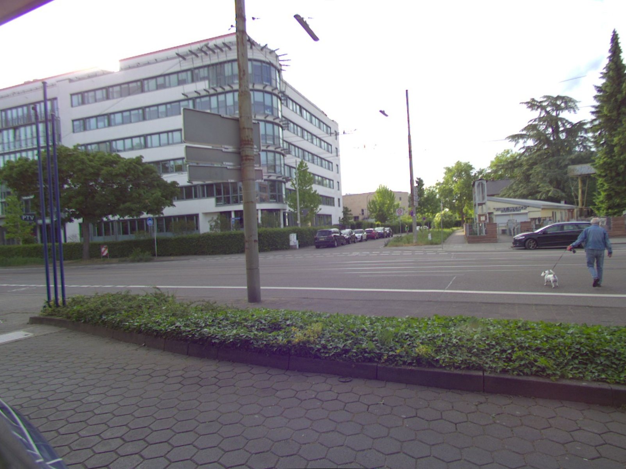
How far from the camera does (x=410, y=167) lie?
30.1 meters

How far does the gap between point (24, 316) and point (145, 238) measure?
3511 centimetres

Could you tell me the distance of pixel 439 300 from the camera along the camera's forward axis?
9100 mm

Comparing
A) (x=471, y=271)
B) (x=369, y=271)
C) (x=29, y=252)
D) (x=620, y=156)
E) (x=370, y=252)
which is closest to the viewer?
(x=471, y=271)

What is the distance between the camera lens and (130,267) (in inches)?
1042

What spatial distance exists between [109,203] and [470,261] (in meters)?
26.6

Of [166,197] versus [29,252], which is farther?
[29,252]

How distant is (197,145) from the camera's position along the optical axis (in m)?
8.90

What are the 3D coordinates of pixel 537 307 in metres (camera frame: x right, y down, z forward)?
(4.29, 1.35, 7.26)

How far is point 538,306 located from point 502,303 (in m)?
1.05

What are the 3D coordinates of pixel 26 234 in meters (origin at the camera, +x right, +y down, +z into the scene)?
(-31.10, -0.04, 43.99)

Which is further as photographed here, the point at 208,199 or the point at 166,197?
the point at 208,199

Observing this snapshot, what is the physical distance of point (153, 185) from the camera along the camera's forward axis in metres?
32.6

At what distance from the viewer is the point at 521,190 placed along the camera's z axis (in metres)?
69.4

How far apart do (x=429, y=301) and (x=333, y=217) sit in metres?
60.7

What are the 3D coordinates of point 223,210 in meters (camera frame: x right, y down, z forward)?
(-9.46, -2.52, 42.20)

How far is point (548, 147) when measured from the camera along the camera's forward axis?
69.3 meters

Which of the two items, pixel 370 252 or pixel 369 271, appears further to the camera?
pixel 370 252

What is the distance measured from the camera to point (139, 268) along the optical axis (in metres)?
25.4

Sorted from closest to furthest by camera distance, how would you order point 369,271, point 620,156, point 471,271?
1. point 471,271
2. point 369,271
3. point 620,156

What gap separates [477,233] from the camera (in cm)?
2859

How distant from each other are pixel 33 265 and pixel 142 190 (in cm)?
1207

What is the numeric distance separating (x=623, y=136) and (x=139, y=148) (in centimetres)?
5055
